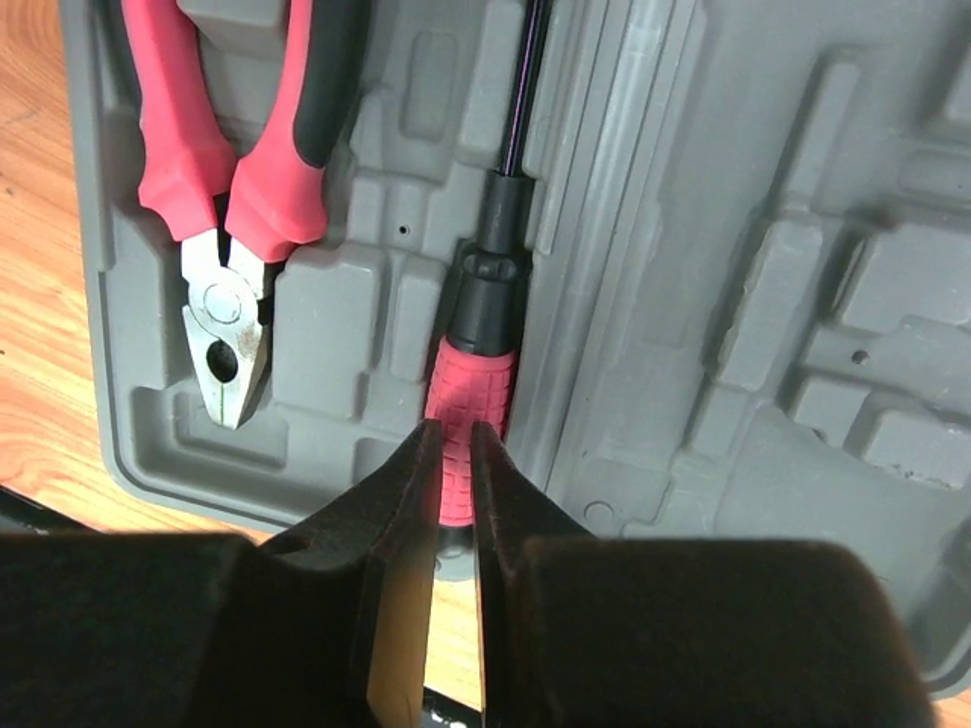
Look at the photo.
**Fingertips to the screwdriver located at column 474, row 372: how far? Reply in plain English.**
The separation between the fingertips and the screwdriver located at column 474, row 372 measures 1.8cm.

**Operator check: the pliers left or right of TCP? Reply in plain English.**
Relative to the gripper, the pliers are on the left.

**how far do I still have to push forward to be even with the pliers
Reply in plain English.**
Along the tool axis, the pliers sit beyond the tool tip by 3.4cm.

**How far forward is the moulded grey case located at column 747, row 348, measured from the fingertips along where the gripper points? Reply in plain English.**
The forward offset of the moulded grey case from the gripper's fingertips along the tool axis is 1.1cm.

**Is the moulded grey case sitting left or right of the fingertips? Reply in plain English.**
The lateral correction needed for the moulded grey case is to the right.

